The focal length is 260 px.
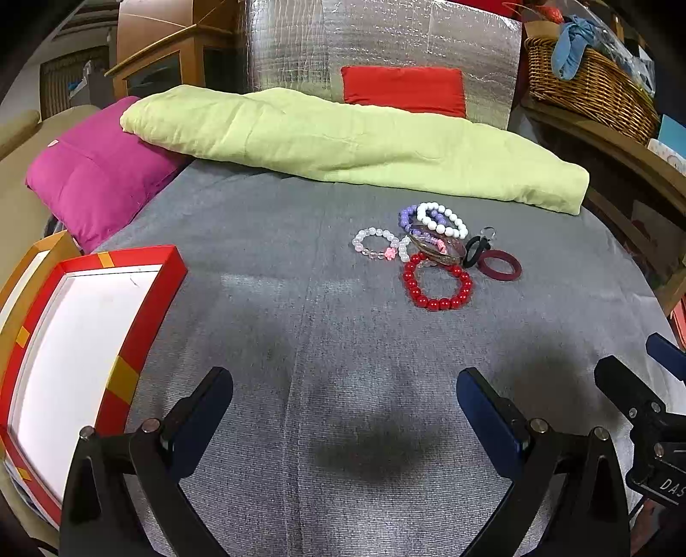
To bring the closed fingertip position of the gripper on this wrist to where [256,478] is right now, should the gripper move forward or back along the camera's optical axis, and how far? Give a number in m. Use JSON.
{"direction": "back", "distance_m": 0.018}

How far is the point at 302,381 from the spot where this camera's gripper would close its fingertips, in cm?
4.1

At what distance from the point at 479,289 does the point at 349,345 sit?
0.128m

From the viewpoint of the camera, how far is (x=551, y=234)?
29.9 centimetres

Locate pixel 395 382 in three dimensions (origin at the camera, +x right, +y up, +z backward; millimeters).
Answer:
(33, -55, -156)

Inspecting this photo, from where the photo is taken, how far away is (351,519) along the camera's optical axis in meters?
0.100

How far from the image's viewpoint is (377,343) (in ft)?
0.581

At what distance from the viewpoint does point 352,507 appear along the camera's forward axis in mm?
104

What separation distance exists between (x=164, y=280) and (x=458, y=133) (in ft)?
1.605

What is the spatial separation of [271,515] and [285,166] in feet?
1.315

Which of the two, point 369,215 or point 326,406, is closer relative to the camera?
point 326,406

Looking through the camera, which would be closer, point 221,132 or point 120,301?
point 120,301

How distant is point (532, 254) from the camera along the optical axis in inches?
10.10

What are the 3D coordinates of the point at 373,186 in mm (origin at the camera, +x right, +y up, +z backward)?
(45, 157, -361)

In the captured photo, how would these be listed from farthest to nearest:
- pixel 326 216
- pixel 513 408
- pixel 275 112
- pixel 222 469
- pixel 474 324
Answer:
pixel 275 112 → pixel 326 216 → pixel 474 324 → pixel 222 469 → pixel 513 408

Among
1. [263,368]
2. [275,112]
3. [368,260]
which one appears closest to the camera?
[263,368]

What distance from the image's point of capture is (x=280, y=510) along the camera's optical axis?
0.101 m

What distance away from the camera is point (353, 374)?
16.1 cm

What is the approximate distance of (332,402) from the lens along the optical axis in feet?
0.483

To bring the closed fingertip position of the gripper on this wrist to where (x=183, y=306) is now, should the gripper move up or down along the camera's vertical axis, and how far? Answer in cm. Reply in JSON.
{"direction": "up", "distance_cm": 2.5}

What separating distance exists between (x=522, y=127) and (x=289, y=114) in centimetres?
96.4

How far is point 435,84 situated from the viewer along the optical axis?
2.000 ft

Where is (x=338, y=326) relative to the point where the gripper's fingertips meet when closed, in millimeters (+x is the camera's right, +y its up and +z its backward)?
(-3, 12, -58)

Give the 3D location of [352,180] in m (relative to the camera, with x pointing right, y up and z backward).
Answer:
(0.015, 0.167, -0.363)

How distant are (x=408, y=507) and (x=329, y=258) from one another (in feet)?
0.683

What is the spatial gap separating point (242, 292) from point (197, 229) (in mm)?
141

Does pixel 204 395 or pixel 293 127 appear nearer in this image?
pixel 204 395
